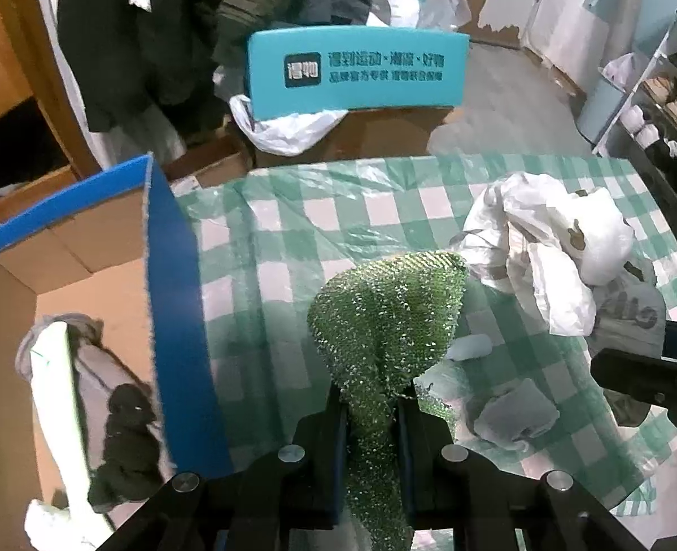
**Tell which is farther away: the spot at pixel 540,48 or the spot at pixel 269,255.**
spot at pixel 540,48

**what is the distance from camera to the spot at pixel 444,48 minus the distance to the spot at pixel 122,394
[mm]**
244

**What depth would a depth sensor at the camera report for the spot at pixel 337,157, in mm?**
591

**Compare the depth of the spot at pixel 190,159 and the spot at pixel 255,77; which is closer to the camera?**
spot at pixel 255,77

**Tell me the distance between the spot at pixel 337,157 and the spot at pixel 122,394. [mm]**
509

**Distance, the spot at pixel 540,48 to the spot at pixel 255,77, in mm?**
1701

